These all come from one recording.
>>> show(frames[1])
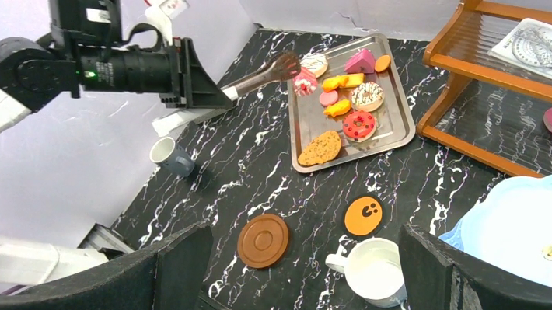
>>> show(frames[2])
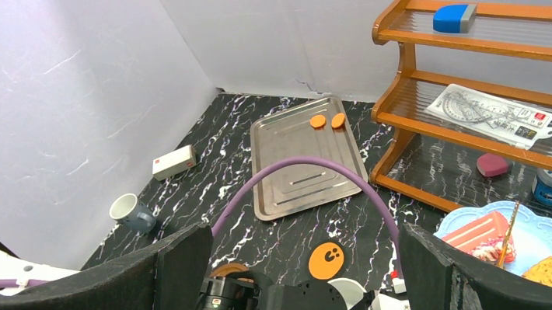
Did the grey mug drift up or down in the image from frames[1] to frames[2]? Down.
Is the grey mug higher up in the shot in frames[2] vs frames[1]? No.
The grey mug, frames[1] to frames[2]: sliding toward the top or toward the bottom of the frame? Toward the bottom.
